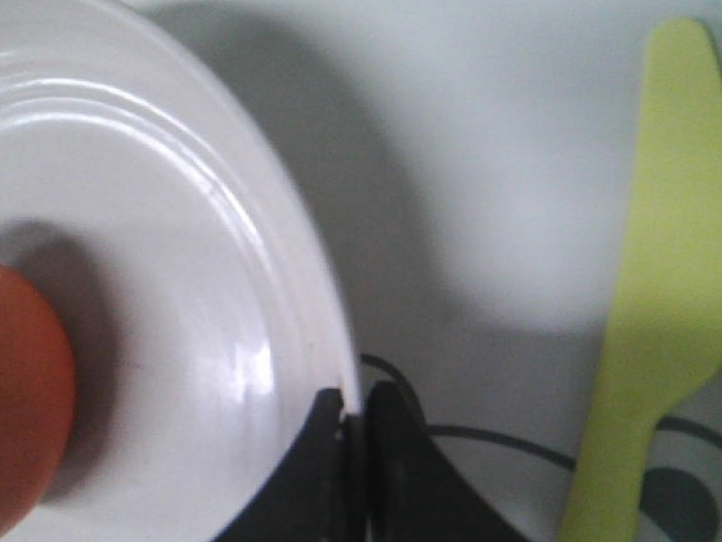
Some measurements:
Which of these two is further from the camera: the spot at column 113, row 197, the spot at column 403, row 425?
the spot at column 113, row 197
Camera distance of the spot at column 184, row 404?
15.6 centimetres
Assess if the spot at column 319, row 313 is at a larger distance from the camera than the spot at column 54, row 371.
no
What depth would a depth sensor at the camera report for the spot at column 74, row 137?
15.9 centimetres
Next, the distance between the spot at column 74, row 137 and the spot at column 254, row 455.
9.0 centimetres
